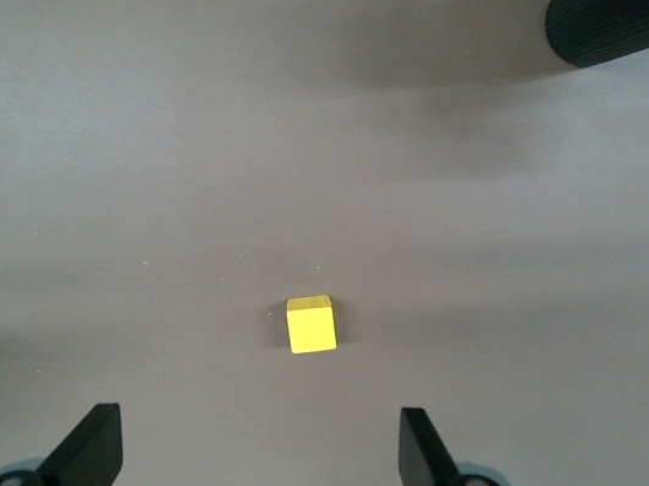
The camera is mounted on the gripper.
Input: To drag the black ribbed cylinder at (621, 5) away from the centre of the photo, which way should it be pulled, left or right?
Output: right
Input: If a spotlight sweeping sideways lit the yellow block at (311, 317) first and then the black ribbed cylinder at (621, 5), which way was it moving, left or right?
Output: right
